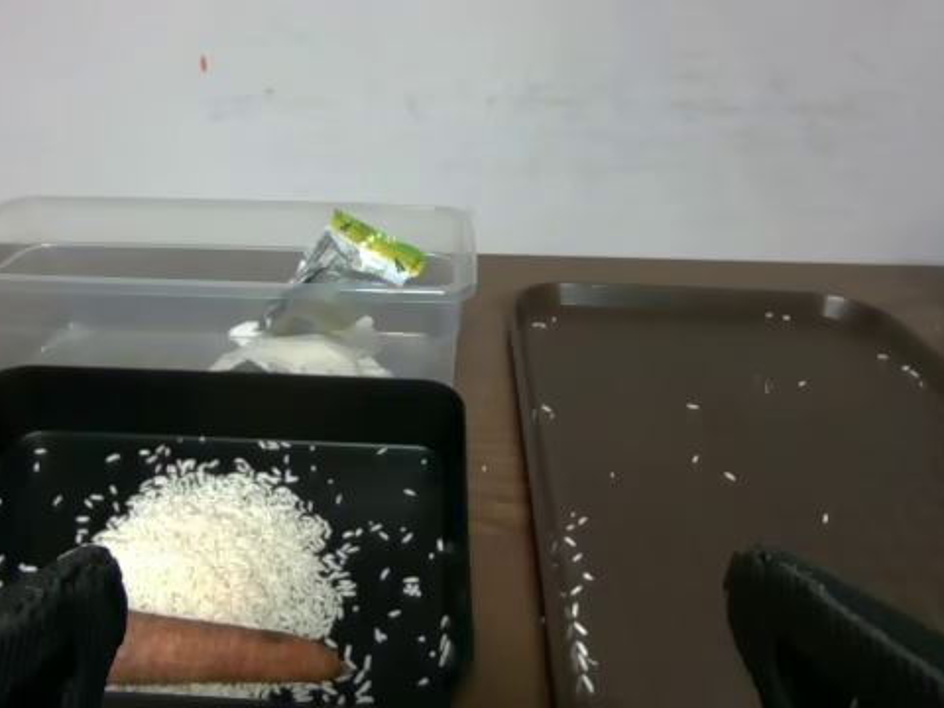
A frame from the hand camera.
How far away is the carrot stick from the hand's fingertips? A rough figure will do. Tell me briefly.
The fingertips are 18 cm from the carrot stick.
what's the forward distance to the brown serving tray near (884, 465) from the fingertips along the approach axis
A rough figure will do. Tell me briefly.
Around 23 cm forward.
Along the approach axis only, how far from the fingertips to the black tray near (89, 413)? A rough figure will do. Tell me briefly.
Roughly 24 cm ahead of the tips.
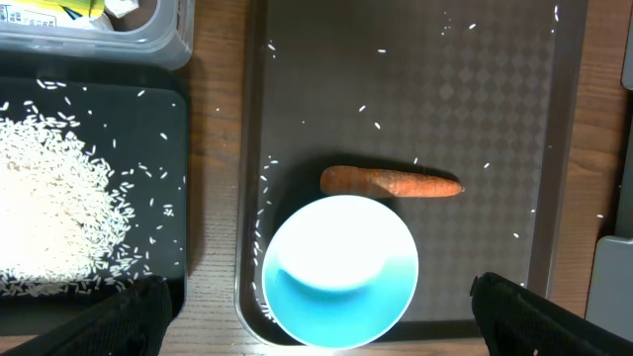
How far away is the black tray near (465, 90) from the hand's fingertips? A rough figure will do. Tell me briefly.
The fingertips are 26 cm from the black tray near (465, 90).
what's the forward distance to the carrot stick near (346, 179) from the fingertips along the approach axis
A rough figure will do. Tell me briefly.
Around 18 cm forward.
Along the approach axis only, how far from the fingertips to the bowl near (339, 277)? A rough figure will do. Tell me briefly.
Roughly 15 cm ahead of the tips.
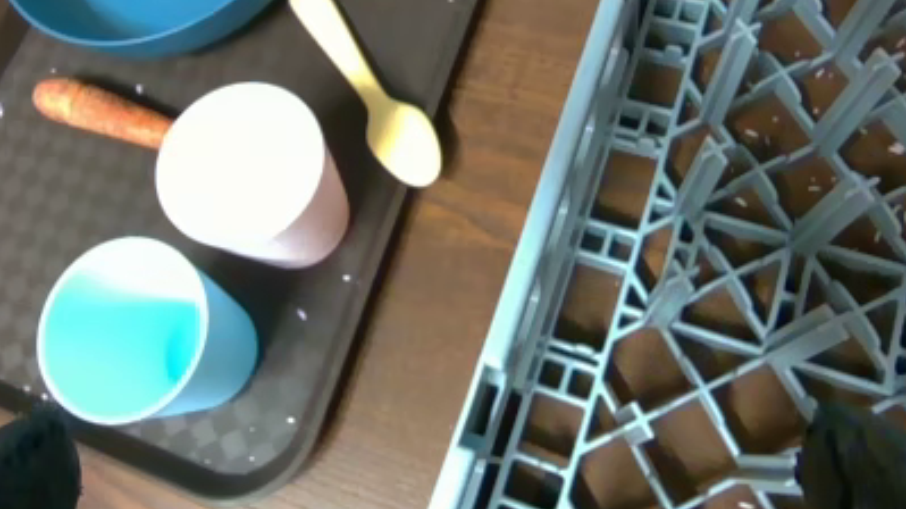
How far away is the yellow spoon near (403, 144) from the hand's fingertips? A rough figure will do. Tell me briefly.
The fingertips are 29 cm from the yellow spoon.
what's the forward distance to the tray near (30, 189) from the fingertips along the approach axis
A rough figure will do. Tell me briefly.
Around 33 cm forward.
